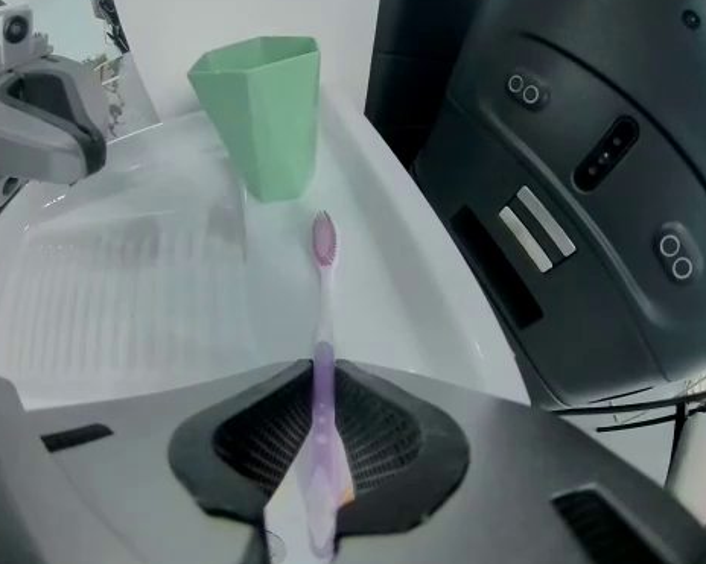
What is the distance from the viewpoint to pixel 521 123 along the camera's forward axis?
205 mm

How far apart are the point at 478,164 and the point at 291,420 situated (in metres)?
0.364

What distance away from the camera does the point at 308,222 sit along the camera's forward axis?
0.472 feet

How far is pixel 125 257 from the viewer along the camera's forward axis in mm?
158

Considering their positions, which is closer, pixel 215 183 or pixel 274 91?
pixel 274 91

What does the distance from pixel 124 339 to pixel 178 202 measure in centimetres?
13.6

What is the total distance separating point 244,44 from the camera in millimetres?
82

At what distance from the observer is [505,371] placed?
96 mm

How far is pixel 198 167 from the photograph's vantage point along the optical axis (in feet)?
0.525

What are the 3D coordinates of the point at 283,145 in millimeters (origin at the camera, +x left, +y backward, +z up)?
(37, -107, 74)

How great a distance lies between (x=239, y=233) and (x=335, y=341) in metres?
0.141

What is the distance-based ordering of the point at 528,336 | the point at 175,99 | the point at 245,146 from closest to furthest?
the point at 245,146 < the point at 175,99 < the point at 528,336

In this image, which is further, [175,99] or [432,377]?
[175,99]

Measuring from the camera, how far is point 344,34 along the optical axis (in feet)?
0.487

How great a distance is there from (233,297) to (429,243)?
151mm

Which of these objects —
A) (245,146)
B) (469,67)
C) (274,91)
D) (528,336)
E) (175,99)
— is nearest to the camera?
(274,91)

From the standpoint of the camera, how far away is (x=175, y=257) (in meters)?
0.171

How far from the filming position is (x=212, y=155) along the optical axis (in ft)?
0.524

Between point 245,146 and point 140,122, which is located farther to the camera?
point 140,122

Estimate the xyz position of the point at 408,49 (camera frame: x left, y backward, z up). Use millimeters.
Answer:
(-138, -344, 489)

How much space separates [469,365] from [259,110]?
150 millimetres

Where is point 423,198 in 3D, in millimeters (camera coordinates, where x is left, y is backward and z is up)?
(-43, -129, 48)

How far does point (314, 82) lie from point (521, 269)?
33.6 centimetres
